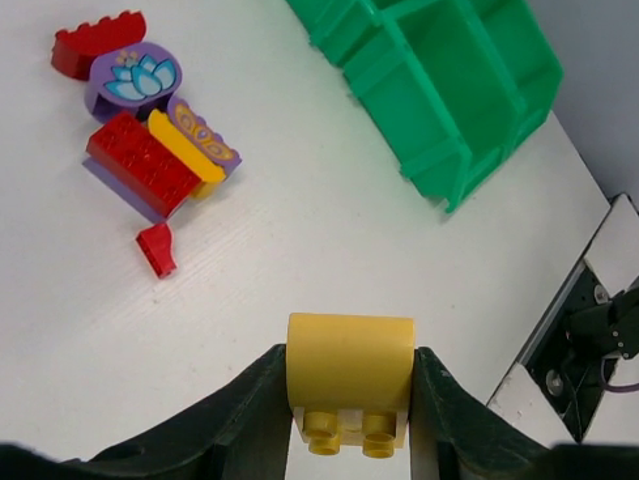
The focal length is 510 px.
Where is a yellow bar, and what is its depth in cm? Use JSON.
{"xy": [188, 143], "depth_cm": 34.5}
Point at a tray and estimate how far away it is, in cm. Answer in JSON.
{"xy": [469, 175], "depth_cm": 50.1}
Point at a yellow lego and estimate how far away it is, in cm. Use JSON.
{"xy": [349, 368], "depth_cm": 12.2}
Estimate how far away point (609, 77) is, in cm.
68.7
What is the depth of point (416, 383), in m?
0.119
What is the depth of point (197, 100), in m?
0.392
